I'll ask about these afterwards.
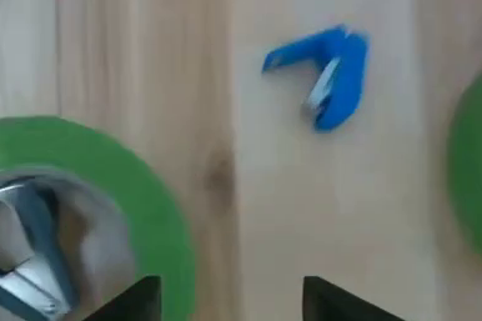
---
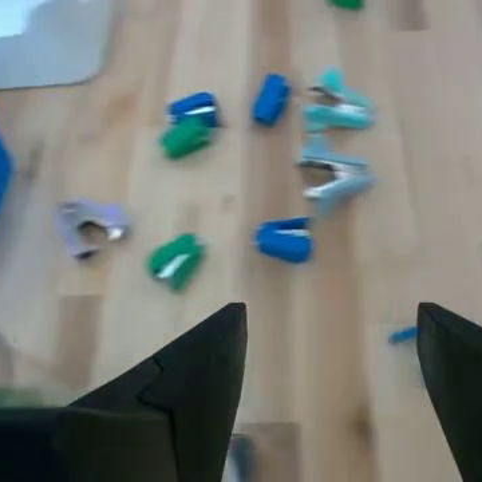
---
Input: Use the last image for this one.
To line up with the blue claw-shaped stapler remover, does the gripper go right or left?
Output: right
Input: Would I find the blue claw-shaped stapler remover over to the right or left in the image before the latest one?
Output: right
